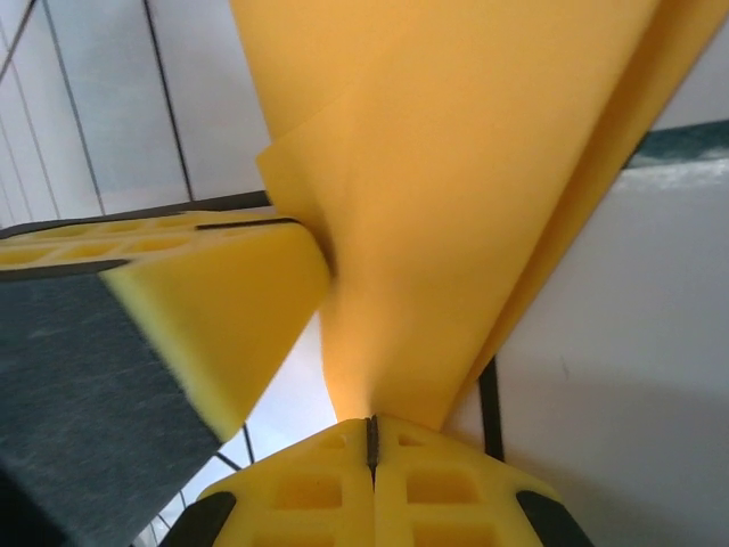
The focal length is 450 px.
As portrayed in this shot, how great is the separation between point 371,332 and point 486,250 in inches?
1.23

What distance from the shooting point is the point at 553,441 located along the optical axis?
2.81 inches

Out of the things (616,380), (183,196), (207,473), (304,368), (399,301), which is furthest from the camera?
(207,473)

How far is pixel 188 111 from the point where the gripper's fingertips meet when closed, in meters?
0.103

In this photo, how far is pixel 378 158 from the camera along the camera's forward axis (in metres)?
0.079

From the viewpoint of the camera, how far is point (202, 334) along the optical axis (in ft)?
0.244

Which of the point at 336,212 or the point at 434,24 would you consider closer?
the point at 434,24

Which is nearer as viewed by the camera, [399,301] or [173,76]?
[399,301]

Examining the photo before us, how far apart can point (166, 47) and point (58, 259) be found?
0.079 metres

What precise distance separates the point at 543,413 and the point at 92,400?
0.072 m

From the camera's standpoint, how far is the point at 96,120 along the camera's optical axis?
184 millimetres

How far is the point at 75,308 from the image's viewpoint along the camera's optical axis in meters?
0.066

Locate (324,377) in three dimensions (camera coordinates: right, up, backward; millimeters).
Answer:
(-10, -24, -111)

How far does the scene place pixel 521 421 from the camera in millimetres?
75

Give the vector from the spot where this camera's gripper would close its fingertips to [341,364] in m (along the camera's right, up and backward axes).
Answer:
(-0.007, 0.015, -0.008)

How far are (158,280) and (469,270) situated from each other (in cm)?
4.9

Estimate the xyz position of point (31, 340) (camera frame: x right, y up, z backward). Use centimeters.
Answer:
(-4.9, -0.9, -6.6)

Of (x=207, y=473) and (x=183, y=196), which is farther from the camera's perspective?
(x=207, y=473)

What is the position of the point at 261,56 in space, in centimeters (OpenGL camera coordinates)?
(-2.2, 4.8, -9.7)

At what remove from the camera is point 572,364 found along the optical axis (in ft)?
0.215

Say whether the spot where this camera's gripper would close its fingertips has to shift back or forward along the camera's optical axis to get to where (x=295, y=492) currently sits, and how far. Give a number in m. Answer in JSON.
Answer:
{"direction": "back", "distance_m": 0.022}

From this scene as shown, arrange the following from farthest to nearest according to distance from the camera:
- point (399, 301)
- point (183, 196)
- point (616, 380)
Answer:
point (183, 196) → point (399, 301) → point (616, 380)

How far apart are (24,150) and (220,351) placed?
323 millimetres

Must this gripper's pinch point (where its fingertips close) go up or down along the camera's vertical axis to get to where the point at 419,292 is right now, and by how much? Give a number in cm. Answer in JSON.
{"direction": "up", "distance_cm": 3.2}

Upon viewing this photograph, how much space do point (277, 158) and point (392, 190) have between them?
35 mm

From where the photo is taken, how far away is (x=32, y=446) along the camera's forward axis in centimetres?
7.0

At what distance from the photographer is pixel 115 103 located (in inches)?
6.46
